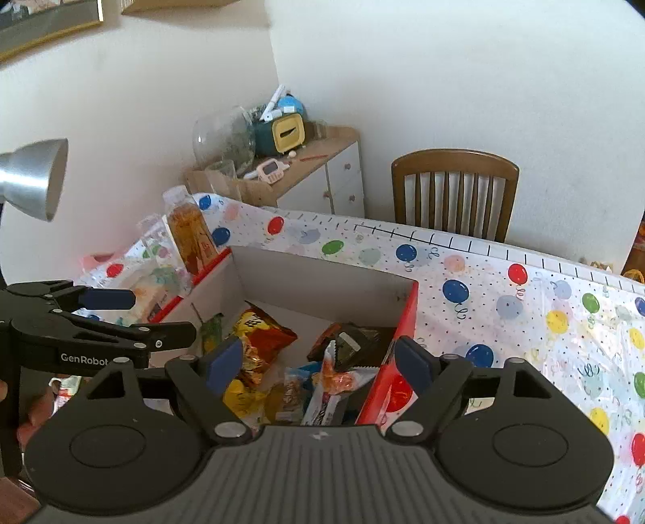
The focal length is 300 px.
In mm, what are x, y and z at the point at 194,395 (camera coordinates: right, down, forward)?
(-32, 32, 67)

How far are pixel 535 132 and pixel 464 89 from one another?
0.981ft

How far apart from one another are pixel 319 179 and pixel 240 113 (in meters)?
0.354

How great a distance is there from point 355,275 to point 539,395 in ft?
0.980

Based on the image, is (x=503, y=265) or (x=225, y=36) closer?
(x=503, y=265)

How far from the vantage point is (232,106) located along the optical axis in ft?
3.138

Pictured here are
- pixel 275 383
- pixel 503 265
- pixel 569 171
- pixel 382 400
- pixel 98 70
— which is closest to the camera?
pixel 382 400

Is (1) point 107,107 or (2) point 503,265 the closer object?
(2) point 503,265

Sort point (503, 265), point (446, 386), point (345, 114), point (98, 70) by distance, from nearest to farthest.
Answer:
point (446, 386) → point (503, 265) → point (98, 70) → point (345, 114)

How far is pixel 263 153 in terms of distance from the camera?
995 mm

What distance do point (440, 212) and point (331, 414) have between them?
0.954 m

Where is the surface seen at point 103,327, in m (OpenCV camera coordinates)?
(-0.120, 0.033, 0.135)

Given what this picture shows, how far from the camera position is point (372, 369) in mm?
269

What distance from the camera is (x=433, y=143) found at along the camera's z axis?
101.7 centimetres

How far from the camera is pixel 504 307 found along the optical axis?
395mm

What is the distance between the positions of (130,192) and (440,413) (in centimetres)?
90.0

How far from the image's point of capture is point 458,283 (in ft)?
1.479

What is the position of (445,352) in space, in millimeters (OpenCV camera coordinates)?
(164, 109, 358)

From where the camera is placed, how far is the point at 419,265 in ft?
1.642

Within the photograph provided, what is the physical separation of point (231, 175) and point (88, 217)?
412 mm

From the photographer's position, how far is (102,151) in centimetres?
60.4

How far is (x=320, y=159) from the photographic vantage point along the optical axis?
94.9cm

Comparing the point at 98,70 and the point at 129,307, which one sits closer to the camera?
the point at 129,307
